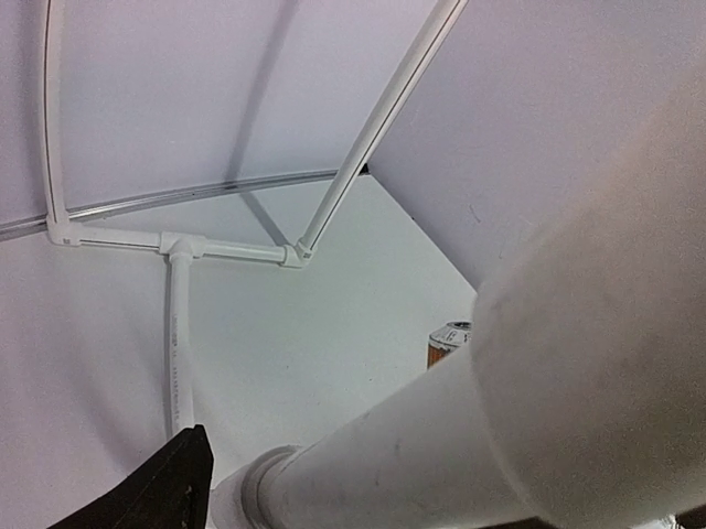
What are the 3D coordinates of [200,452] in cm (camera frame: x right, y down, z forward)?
(-3.9, 5.3, 8.8)

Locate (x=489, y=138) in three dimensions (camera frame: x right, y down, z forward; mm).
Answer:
(311, -255, 736)

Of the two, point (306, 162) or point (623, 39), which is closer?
point (623, 39)

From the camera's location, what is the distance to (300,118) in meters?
0.680

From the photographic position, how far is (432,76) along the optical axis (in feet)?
2.595

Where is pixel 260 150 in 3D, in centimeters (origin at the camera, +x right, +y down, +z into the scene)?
(-15.6, -20.2, 67.8)

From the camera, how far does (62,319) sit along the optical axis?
370mm

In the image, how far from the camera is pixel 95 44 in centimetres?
33.7

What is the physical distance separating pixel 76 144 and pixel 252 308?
34.9cm

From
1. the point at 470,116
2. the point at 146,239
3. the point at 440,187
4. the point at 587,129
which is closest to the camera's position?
the point at 146,239

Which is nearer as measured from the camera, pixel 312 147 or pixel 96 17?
pixel 96 17

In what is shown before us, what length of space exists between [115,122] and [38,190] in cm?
15.4

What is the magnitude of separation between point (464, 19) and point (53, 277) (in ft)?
2.981

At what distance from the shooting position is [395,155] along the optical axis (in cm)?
92.2

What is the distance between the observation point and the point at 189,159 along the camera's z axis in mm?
585

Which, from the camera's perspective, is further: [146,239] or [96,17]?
[146,239]

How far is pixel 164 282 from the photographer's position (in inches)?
18.85

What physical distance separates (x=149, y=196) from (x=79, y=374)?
32.5 cm

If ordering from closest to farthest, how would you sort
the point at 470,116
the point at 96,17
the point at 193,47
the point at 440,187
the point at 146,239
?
the point at 96,17 → the point at 193,47 → the point at 146,239 → the point at 470,116 → the point at 440,187

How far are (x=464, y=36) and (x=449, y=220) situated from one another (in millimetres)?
431

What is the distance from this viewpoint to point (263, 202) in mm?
679

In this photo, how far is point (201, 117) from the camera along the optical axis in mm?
536

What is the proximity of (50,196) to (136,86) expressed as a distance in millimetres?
186
